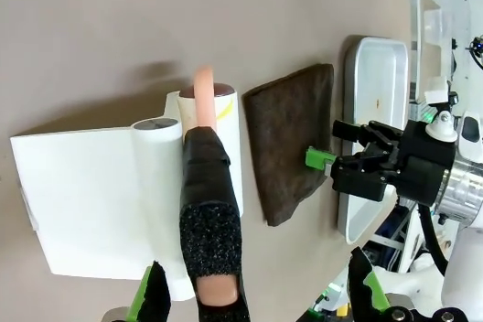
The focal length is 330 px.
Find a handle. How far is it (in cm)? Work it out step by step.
Position in the image: (212, 255)
Edge pixels: (179, 217), (238, 211)
Apparent span = √((238 - 179)² + (217 - 211)²) = 59 px
True span ≈ 1.9 cm
Distance = focal length × true span / apparent span = 330 × 1.9 / 59 = 10.6 cm
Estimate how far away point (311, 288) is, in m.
0.56
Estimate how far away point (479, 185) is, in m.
0.28
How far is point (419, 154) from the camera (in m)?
0.32
